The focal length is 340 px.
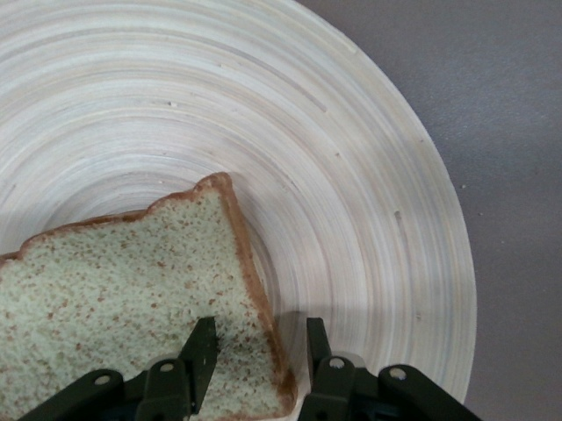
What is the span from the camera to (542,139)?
16.5cm

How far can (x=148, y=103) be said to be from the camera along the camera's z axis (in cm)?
14.9

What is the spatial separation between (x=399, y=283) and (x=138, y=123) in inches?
5.66

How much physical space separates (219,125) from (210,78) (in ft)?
0.067

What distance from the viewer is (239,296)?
0.154m

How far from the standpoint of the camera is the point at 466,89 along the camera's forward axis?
165 mm

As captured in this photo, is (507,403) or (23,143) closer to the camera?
(23,143)

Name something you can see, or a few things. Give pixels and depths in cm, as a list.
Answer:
- bread (132, 288): 15.5 cm

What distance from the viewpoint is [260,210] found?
16.3 centimetres

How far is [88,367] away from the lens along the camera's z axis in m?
0.160

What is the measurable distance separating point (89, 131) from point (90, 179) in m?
0.022

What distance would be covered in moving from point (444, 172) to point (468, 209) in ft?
0.100

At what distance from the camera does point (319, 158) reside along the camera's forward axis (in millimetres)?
156

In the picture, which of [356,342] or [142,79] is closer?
[142,79]

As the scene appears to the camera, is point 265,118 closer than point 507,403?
Yes

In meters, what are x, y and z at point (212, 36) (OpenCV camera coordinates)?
(-0.030, -0.074, 0.143)

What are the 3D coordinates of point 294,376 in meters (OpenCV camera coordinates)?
(0.006, 0.083, 0.170)

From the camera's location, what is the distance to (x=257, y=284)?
6.14 inches
